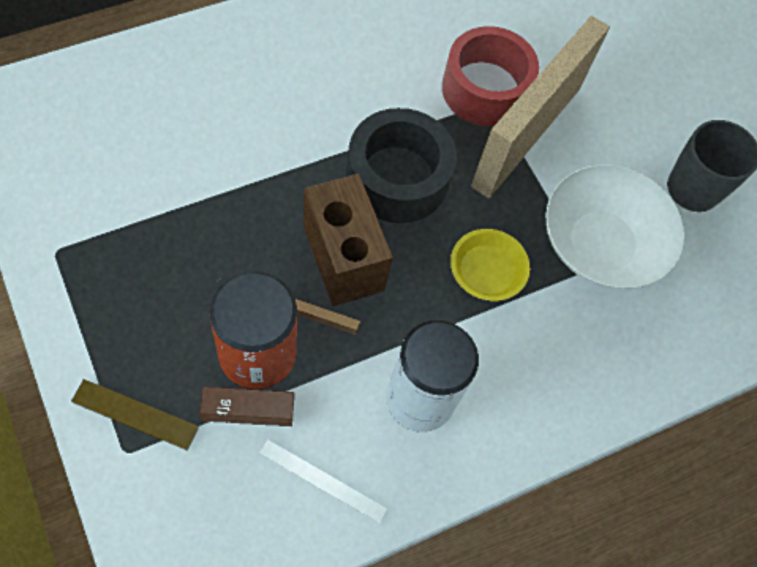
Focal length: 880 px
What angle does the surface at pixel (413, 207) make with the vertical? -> 0 degrees
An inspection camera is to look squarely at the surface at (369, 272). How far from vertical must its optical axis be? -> 89 degrees
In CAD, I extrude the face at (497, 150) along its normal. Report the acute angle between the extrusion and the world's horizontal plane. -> 1 degree
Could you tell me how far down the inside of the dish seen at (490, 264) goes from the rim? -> 1.2 cm
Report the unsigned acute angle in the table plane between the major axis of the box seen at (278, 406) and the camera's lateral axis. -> 2 degrees
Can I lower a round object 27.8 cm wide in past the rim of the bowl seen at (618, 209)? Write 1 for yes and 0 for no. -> 0
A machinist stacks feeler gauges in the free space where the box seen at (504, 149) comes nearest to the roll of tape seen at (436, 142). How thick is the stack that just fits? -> 2.4 cm
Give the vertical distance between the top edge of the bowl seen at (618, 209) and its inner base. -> 3.5 cm
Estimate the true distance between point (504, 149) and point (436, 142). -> 8.0 cm
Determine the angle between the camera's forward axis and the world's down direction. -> 25 degrees
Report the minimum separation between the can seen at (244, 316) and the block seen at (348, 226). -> 5.1 cm
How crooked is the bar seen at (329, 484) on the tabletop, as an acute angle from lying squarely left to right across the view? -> 29 degrees
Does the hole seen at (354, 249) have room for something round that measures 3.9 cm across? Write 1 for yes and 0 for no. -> 0
